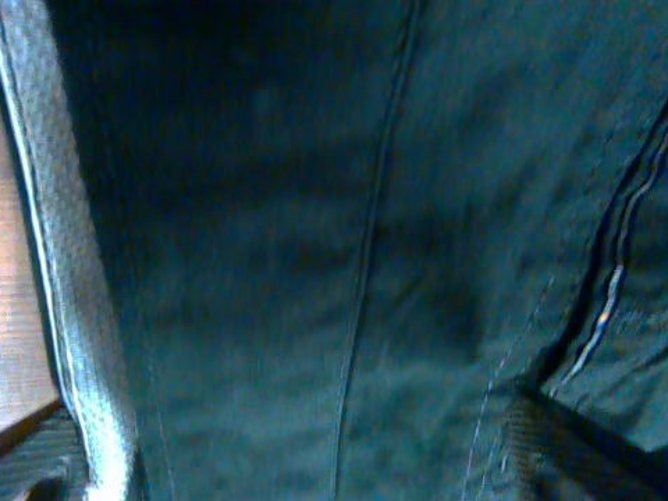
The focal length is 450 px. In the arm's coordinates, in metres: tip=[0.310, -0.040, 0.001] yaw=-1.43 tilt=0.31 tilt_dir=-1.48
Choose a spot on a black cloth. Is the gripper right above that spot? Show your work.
Black cloth: at (316, 209)
Going straight down, the gripper lands at: (294, 401)
Error right in the image ≈ 0.005 m
Error up in the image ≈ 0.043 m
Image right, in the arm's axes = (cos(yaw), sin(yaw)) = (cos(-1.43), sin(-1.43)) = (0.140, -0.990)
Image up, in the arm's axes = (-sin(yaw), cos(yaw)) = (0.990, 0.140)
Move = error right × image right + error up × image up = 0.005 × (0.140, -0.990) + 0.043 × (0.990, 0.140) = (0.043, 0.001) m
New position = tip + move = (0.310, -0.040) + (0.043, 0.001) = (0.353, -0.039) m
Length of the move = √(0.043² + 0.001²) = 0.043 m
Lined up (within 0.02 m)? 0.043 ≥ 0.02, so no
